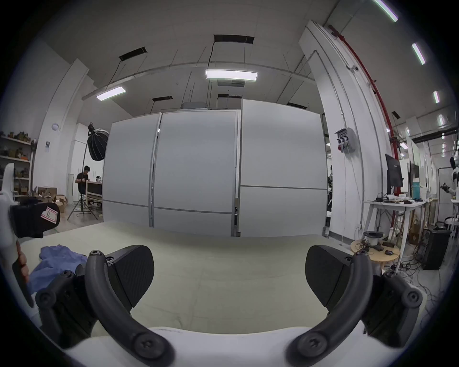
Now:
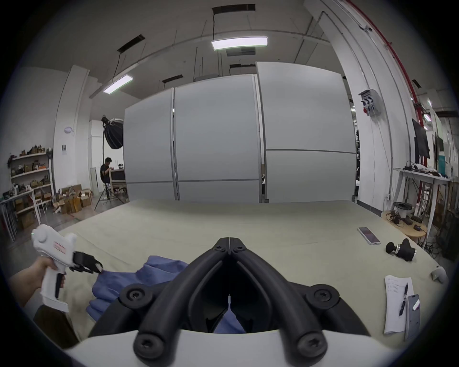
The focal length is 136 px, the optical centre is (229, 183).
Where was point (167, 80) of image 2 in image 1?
[157, 99]
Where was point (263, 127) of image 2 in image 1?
[239, 164]
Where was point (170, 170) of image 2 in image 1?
[147, 194]
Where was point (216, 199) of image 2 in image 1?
[189, 228]
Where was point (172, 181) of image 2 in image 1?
[148, 206]
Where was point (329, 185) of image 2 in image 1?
[300, 220]
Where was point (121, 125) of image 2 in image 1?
[106, 137]
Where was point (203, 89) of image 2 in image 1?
[188, 119]
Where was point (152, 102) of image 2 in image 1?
[139, 123]
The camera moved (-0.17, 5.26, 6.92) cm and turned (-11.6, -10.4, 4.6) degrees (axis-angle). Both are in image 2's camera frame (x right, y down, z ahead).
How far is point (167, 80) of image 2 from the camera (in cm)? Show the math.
Match in image 1: (157, 99)
Lens distortion: too large to triangulate
Estimated depth ≈ 544.5 cm
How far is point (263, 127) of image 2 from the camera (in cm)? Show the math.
Match in image 1: (239, 164)
Lens distortion: small
With the camera's turn undone = (239, 164) rotated by (11.6, 10.4, -4.6) degrees = (263, 132)
Disparity in y = 132 − 127 = 5 px, too small to triangulate
Estimated depth ≈ 131.2 cm
